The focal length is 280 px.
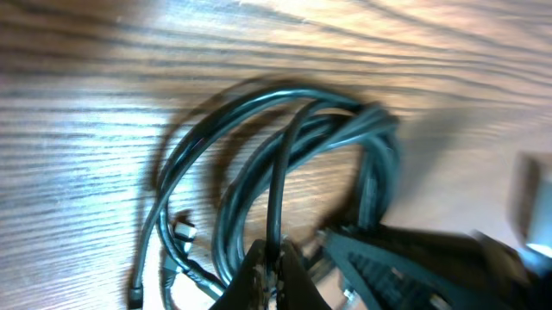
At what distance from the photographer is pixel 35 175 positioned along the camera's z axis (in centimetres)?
8.8

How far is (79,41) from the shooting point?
73 millimetres

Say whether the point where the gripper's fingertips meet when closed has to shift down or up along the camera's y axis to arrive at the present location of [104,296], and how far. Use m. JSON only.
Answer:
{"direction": "down", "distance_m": 0.034}

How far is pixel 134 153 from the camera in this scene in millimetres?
98

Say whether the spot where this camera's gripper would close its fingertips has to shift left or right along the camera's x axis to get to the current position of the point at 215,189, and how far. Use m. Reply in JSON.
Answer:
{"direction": "left", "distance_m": 0.026}

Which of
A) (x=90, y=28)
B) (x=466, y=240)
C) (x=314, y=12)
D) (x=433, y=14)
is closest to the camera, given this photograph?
(x=90, y=28)

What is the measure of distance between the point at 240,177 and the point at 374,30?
8.1 cm

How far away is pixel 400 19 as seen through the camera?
0.369ft

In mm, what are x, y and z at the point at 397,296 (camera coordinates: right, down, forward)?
(67, 78, 154)

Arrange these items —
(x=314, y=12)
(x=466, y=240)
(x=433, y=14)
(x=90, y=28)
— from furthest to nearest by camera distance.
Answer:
(x=466, y=240)
(x=433, y=14)
(x=314, y=12)
(x=90, y=28)

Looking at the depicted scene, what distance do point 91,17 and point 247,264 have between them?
7.5 cm

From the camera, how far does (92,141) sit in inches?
3.52

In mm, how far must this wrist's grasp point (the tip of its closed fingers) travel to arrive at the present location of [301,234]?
85

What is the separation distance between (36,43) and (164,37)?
0.030 m

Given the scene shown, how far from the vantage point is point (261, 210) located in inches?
5.82

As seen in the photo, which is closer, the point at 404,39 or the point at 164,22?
the point at 164,22

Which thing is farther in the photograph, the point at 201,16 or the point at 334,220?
the point at 334,220

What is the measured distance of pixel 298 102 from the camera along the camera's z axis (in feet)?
0.376

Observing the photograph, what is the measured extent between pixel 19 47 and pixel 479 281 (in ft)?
0.625

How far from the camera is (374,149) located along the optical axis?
0.145 metres

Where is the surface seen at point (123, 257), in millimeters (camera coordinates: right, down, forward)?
(-69, 46, 125)

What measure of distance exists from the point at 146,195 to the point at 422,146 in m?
0.160

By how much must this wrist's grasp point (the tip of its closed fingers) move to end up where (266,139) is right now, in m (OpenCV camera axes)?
(-0.003, -0.041, 0.024)

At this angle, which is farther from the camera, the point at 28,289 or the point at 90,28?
the point at 28,289

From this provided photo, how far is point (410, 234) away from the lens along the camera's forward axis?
0.167 meters

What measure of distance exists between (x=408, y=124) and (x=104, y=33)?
0.146 metres

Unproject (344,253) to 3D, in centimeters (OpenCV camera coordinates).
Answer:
(4.1, 6.0, 17.1)
